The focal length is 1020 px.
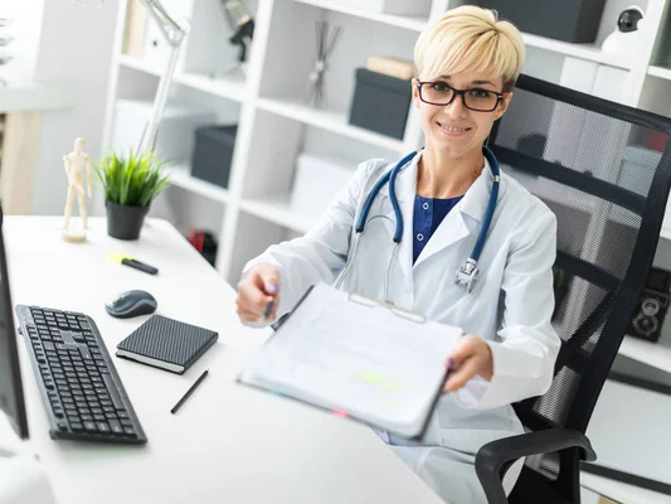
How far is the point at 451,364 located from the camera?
1.43 m

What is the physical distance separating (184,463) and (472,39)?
90cm

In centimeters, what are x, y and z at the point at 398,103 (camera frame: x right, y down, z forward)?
(17, -40, 278)

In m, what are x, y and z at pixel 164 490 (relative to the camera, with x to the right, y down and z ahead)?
(-0.23, 0.32, 1.36)

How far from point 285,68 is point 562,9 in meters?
0.90

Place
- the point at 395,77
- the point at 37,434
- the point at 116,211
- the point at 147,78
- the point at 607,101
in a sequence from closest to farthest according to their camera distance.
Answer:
the point at 37,434 < the point at 607,101 < the point at 116,211 < the point at 395,77 < the point at 147,78

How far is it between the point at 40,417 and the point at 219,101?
212 cm

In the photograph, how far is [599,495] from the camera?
2517 millimetres

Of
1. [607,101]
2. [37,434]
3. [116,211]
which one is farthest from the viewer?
[116,211]

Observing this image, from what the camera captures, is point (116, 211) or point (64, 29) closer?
point (116, 211)

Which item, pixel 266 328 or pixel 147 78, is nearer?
pixel 266 328

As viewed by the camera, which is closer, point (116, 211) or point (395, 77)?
point (116, 211)

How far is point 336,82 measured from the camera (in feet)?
10.5

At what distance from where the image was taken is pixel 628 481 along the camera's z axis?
2509 millimetres

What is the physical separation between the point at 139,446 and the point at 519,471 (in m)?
0.78

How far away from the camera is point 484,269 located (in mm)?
1902

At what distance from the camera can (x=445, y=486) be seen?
176 cm

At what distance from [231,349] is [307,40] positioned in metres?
1.54

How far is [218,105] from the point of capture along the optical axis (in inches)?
136

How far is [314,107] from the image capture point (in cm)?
306

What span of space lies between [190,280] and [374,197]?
0.44m

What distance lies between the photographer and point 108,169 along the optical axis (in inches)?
89.9

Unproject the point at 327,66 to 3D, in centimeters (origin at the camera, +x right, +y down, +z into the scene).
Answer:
(-2, -58, 320)
